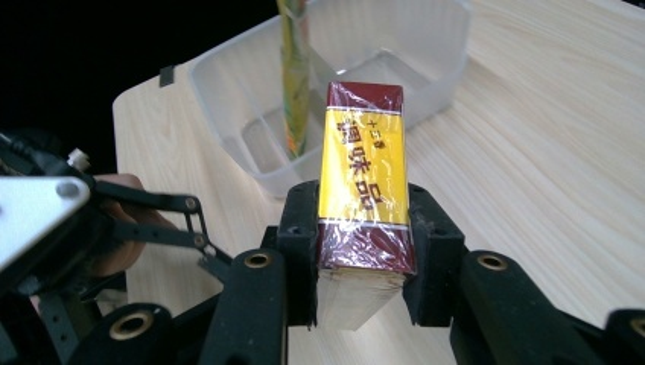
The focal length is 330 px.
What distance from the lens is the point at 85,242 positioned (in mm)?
170

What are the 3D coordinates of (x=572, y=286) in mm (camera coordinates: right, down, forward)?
(171, 71, 224)

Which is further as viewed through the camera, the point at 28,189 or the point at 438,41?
the point at 438,41

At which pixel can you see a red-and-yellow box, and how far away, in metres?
(365, 189), 0.085 metres

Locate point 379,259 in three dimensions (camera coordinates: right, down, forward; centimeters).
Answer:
(1.3, 1.8, 7.6)

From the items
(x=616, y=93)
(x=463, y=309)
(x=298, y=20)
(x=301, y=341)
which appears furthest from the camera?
(x=616, y=93)

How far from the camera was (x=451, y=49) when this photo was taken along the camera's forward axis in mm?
318

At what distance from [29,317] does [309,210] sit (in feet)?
0.564

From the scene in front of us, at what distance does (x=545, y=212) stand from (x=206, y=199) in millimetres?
305

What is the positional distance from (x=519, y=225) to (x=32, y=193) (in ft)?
0.977

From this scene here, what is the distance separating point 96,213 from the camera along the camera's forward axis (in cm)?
17.4

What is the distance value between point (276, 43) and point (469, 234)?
26.3 cm

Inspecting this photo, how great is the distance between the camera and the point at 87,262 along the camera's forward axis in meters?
0.176

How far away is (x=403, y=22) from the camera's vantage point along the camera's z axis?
0.363m

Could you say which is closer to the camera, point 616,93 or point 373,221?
point 373,221

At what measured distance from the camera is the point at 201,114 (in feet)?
1.377

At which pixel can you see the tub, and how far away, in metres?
(221, 99), 0.348 metres

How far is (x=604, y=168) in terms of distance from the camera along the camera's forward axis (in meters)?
0.266

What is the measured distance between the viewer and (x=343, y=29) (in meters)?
0.370
